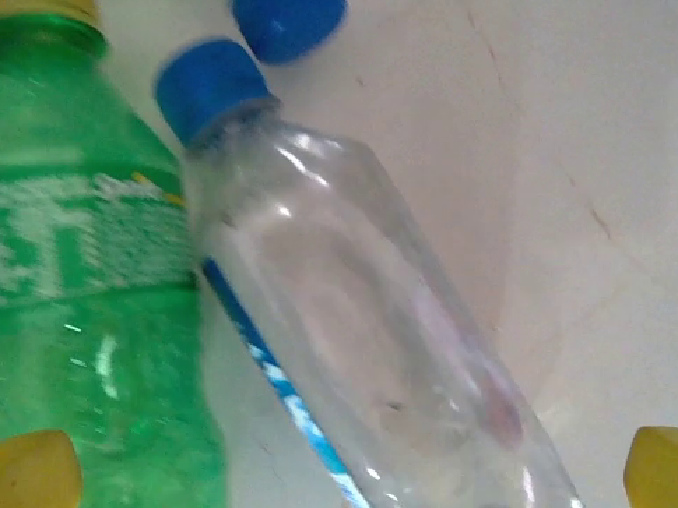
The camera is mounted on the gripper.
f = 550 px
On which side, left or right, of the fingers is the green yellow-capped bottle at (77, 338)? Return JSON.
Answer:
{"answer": "left"}
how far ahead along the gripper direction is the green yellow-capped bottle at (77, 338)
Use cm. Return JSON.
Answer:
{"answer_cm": 2.6}
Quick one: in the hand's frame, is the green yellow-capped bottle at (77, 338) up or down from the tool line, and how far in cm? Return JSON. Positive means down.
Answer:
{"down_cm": -0.6}
